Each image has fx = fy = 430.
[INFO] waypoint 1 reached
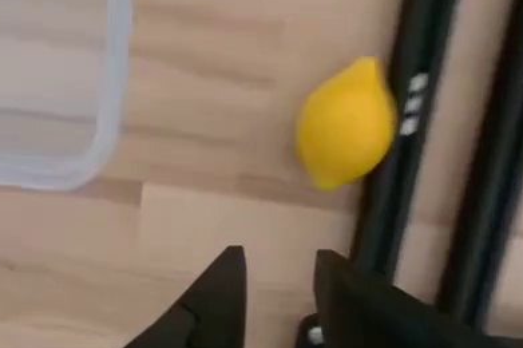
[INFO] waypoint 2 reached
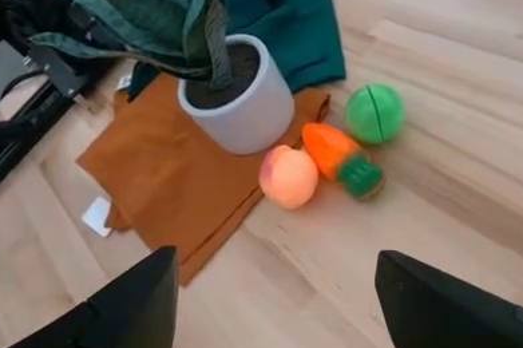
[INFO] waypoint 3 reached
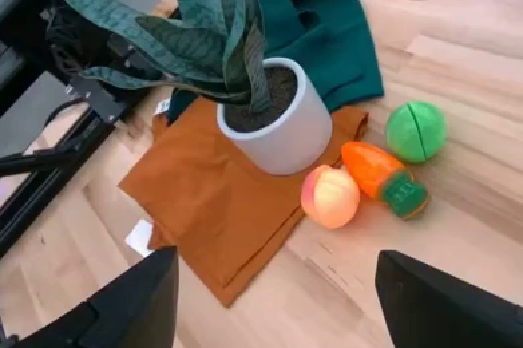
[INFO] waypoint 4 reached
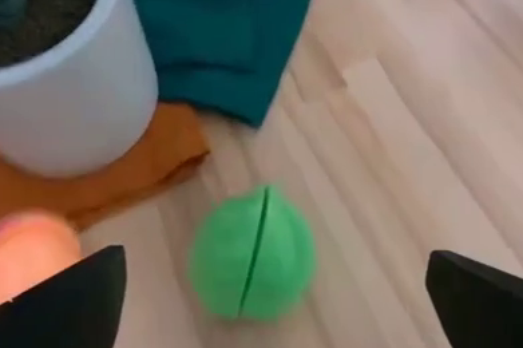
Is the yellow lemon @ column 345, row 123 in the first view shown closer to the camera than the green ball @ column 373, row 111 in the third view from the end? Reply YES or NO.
YES
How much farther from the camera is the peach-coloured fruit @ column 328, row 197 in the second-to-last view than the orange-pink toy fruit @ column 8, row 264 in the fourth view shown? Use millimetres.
209 mm
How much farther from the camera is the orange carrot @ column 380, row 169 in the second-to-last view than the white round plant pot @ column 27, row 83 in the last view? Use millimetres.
202 mm
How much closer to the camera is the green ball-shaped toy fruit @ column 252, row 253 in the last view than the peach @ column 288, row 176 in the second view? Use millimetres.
213 mm
